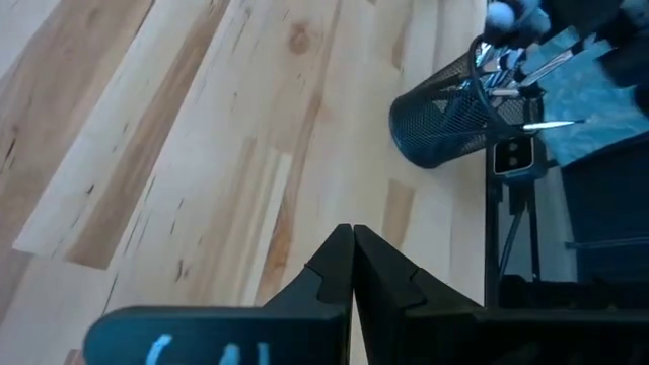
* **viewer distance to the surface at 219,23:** 25.6 cm
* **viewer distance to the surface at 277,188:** 24.6 cm
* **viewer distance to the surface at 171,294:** 19.5 cm
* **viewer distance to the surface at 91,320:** 17.4 cm
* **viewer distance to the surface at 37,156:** 18.0 cm
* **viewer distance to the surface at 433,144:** 29.5 cm
